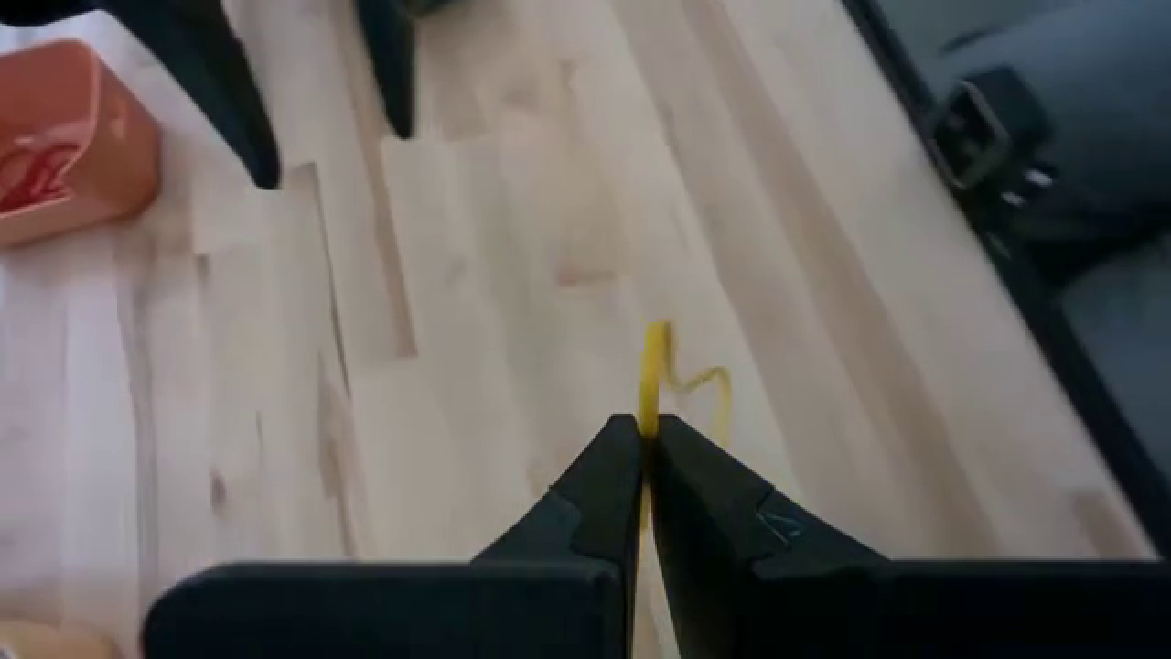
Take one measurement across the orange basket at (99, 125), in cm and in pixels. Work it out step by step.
Physical size ≈ 11.5 cm
Opposite edges: (79, 43), (79, 227)
Apparent size = 227 - 43 = 184 px
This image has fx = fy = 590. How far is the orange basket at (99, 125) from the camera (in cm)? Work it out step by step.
Distance from the camera = focal length · physical size / apparent size = 590 · 11.5 / 184 = 36.9 cm
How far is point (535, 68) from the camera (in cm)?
39.5
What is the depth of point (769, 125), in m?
0.36
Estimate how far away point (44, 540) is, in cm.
33.1
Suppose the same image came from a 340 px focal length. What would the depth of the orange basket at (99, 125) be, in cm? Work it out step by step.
Distance from the camera = focal length · physical size / apparent size = 340 · 11.5 / 184 = 21.2 cm
